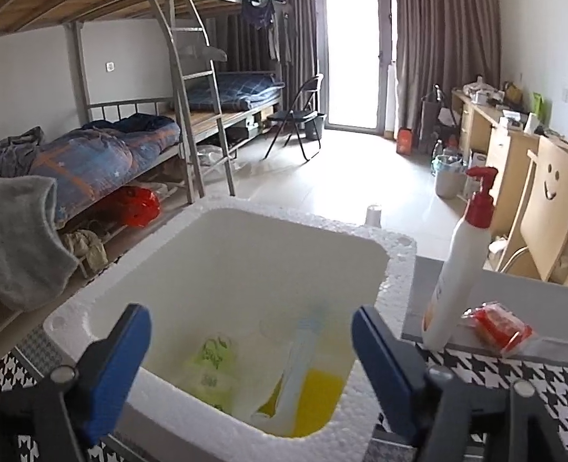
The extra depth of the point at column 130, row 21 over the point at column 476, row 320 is 6.2 ft.
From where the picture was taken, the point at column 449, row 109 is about 8.2 ft away.
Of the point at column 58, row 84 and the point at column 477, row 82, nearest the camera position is the point at column 58, row 84.
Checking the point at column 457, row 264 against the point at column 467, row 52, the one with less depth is the point at column 457, row 264.
